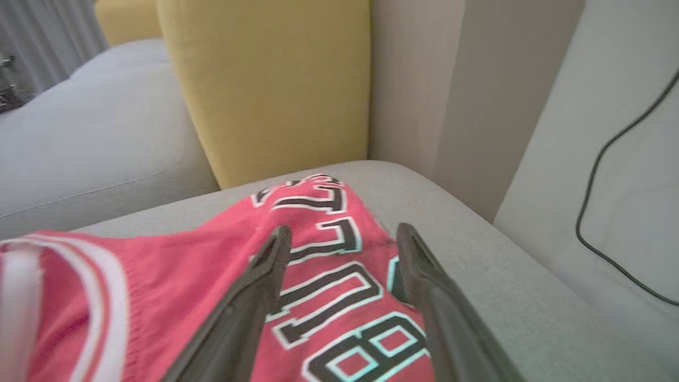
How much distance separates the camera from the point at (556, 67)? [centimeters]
39.3 cm.
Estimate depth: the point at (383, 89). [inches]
18.7 in.
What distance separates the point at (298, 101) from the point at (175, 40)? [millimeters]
181 mm.
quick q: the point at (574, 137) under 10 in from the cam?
No.
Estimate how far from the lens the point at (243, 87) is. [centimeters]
37.8 cm.
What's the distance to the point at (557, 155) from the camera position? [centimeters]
42.9 cm.
